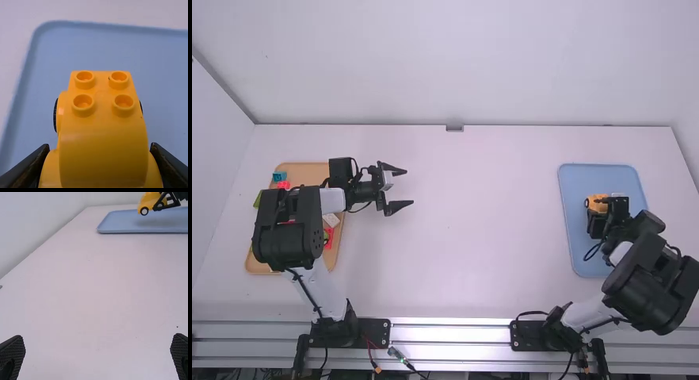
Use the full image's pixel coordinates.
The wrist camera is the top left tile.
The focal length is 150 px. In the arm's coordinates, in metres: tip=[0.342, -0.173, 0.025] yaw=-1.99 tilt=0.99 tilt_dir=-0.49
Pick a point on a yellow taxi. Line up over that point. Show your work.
Yellow taxi: at (103, 137)
Where the gripper would land: (100, 152)
Offset right in the picture: about -0.003 m
Offset up in the picture: about -0.003 m
Picture right, in the arm's axes = (cos(yaw), sin(yaw)) = (cos(-1.99), sin(-1.99)) = (-0.407, -0.913)
Picture up, in the arm's axes = (-sin(yaw), cos(yaw)) = (0.913, -0.407)
Move = offset right * picture right + offset up * picture up = -0.003 * (-0.407, -0.913) + (-0.003) * (0.913, -0.407) = (-0.002, 0.004) m
Target = tip + move = (0.342, -0.173) + (-0.002, 0.004) = (0.340, -0.169) m
Distance to move = sqrt((-0.002)^2 + 0.004^2) = 0.004 m
Lined up before moving (within 0.02 m)? 0.004 < 0.02, so yes
